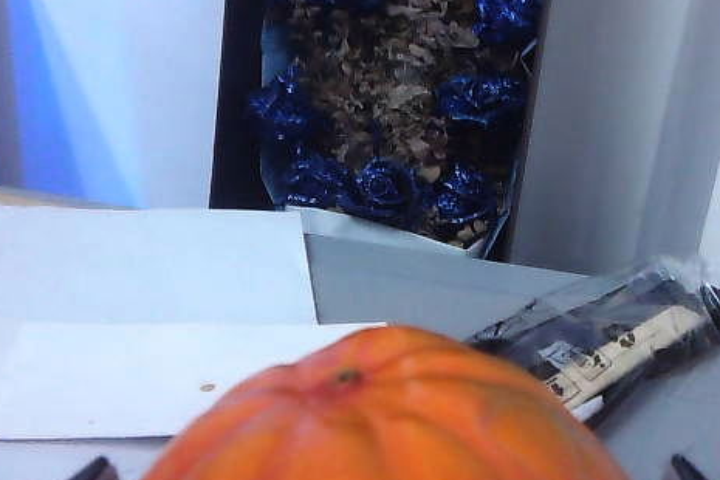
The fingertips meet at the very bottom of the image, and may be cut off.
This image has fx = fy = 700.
<question>Determine how far the end effector tips are from the orange at pixel (387,457). Report lengths in m.</question>
<answer>0.020 m.</answer>
